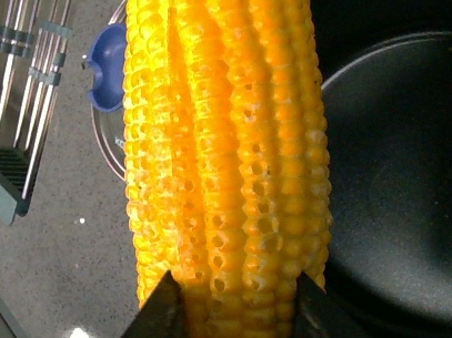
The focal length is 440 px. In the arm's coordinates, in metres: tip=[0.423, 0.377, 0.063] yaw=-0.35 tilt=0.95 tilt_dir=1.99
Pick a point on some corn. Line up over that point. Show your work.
Corn: pixel (228, 186)
Where the gripper would land: (220, 277)
Error right in the picture: about 0.010 m
Error up in the picture: about 0.020 m
Picture right, in the arm's axes = (cos(yaw), sin(yaw)) = (cos(-0.35), sin(-0.35)) = (0.939, -0.343)
Picture up, in the arm's axes = (-sin(yaw), cos(yaw)) = (0.343, 0.939)
Move = error right * picture right + error up * picture up = 0.010 * (0.939, -0.343) + 0.020 * (0.343, 0.939) = (0.016, 0.015) m
Target = tip + move = (0.423, 0.377) + (0.016, 0.015) = (0.439, 0.392) m
Length of the move = sqrt(0.016^2 + 0.015^2) = 0.022 m
Lined up already (within 0.02 m)? 0.022 >= 0.02, so no
